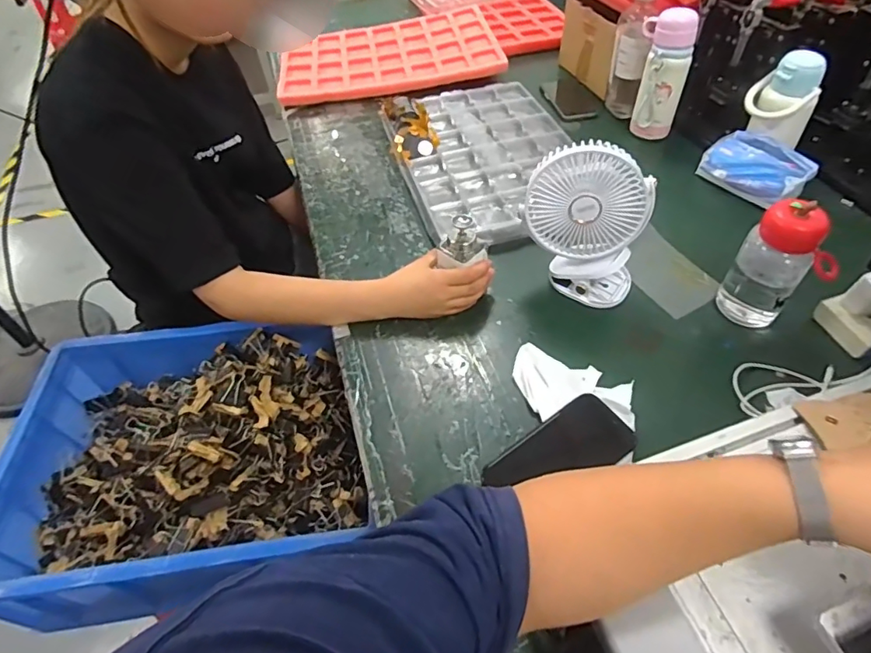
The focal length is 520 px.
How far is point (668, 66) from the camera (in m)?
0.90
